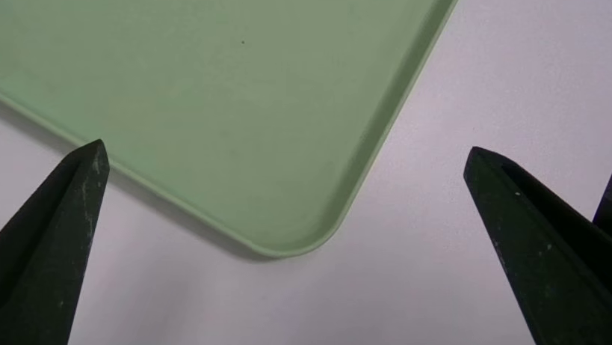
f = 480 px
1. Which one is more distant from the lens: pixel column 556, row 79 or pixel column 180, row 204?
pixel column 556, row 79
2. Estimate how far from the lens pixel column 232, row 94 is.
24.1 centimeters
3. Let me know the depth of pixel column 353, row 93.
26.1 centimeters
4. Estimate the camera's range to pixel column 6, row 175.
20.8 centimeters
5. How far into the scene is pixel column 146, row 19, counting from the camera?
23.2 centimeters
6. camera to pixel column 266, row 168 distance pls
24.2 centimeters
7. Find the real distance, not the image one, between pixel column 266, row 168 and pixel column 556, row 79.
18.7 centimeters
